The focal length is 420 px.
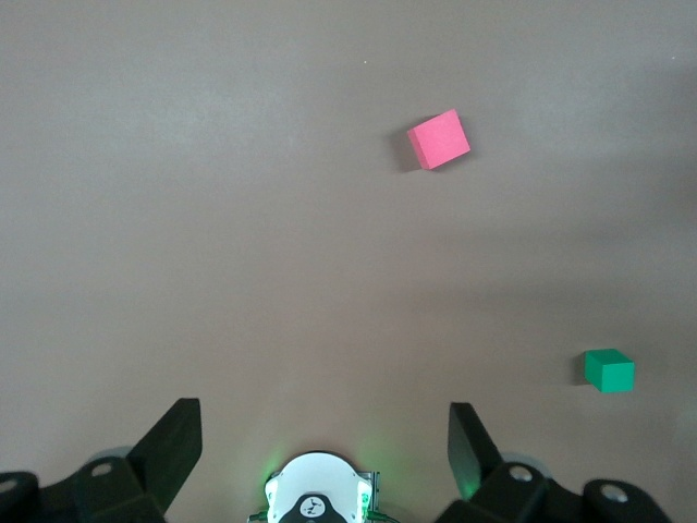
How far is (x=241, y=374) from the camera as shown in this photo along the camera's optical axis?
702 millimetres

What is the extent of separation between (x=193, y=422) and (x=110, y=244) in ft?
1.983

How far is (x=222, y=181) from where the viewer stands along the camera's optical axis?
62.9cm

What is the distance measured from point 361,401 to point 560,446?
361 millimetres

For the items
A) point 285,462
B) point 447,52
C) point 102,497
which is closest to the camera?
point 102,497

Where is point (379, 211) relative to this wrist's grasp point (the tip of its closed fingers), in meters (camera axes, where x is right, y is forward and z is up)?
(0.052, 0.476, 0.144)

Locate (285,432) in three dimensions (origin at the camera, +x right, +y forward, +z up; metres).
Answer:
(-0.114, 0.726, -0.286)

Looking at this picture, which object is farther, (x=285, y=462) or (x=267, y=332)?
(x=285, y=462)

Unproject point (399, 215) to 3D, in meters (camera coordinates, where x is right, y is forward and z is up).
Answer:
(0.072, 0.641, 0.077)

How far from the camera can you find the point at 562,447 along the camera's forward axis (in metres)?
0.734

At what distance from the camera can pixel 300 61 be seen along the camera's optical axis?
0.591 meters

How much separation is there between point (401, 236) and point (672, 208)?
41.6 cm

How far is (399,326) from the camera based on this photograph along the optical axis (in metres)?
0.683

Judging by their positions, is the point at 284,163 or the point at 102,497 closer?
the point at 102,497

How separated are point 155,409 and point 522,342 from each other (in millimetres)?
627

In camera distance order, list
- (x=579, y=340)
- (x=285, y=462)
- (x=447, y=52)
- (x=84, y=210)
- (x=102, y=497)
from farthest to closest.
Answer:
(x=285, y=462) > (x=579, y=340) > (x=84, y=210) > (x=447, y=52) > (x=102, y=497)

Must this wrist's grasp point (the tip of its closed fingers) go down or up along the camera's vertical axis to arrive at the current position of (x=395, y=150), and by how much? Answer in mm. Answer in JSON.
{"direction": "up", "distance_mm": 231}

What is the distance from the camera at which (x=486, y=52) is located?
588 mm

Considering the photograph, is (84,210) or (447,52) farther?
(84,210)

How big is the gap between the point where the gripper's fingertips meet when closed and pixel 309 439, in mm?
617

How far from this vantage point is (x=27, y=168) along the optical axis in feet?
2.047

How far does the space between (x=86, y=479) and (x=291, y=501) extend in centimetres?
64.0

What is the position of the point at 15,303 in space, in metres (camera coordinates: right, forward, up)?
(-0.541, 0.673, -0.060)

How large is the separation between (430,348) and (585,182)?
347 mm

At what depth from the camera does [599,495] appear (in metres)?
0.096

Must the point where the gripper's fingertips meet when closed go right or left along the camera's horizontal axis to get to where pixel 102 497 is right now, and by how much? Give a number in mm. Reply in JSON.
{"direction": "left", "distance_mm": 46}

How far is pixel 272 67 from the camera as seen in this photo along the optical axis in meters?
0.593
